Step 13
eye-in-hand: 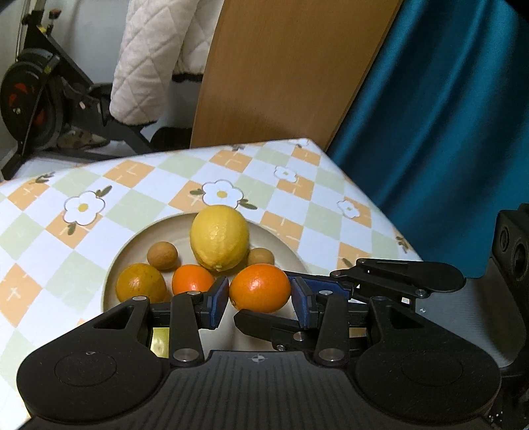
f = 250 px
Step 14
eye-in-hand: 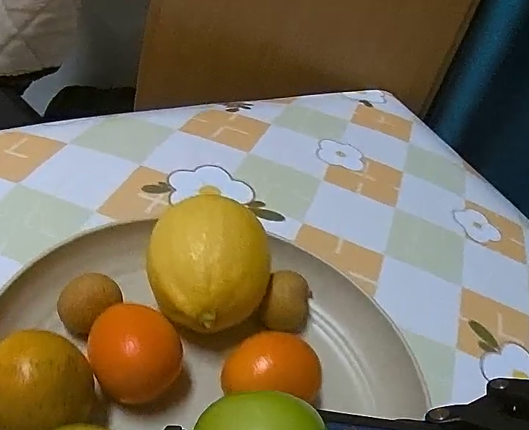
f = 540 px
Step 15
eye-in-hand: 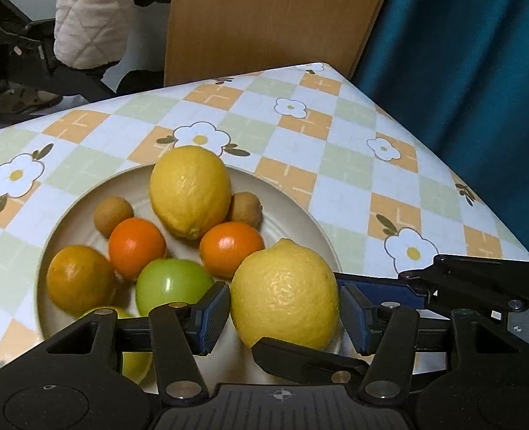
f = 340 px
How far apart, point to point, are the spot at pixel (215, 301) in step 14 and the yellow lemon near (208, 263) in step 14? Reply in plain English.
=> Around 1.6 centimetres, point to point.
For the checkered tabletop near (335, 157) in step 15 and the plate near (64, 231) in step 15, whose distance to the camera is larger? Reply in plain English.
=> The checkered tabletop is the more distant one.
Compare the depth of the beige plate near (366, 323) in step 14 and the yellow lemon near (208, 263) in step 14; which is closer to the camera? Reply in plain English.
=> The yellow lemon is the nearer one.
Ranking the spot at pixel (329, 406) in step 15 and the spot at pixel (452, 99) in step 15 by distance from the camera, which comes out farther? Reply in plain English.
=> Farther: the spot at pixel (452, 99) in step 15
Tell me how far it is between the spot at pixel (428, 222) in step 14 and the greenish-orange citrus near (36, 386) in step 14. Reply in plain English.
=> Around 29.2 centimetres, point to point.
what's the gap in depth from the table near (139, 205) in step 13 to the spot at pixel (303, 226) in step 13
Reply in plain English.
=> Roughly 5.4 centimetres farther from the camera.
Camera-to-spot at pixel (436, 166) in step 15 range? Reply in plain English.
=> Looks like 36.6 centimetres.
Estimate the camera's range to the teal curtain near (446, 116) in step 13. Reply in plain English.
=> Estimated at 33.4 centimetres.
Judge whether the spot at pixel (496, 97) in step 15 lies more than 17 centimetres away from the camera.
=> Yes
